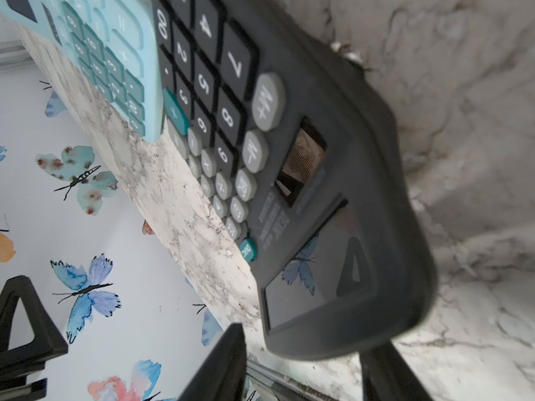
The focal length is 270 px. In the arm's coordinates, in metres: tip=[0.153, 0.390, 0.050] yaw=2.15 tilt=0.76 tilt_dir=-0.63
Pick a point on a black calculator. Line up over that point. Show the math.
Black calculator: at (283, 158)
Where the gripper would land: (297, 341)
Offset right in the picture: about -0.025 m
Offset up in the picture: about 0.052 m
Picture right, in the arm's axes = (cos(yaw), sin(yaw)) = (cos(2.15), sin(2.15)) = (-0.547, 0.837)
Picture up, in the arm's axes = (-sin(yaw), cos(yaw)) = (-0.837, -0.547)
Move = offset right * picture right + offset up * picture up = -0.025 * (-0.547, 0.837) + 0.052 * (-0.837, -0.547) = (-0.030, -0.049) m
Goal = tip + move = (0.153, 0.390) + (-0.030, -0.049) = (0.123, 0.341) m
Distance to move = sqrt((-0.030)^2 + (-0.049)^2) = 0.057 m
Already lined up (within 0.02 m)? 0.057 >= 0.02, so no
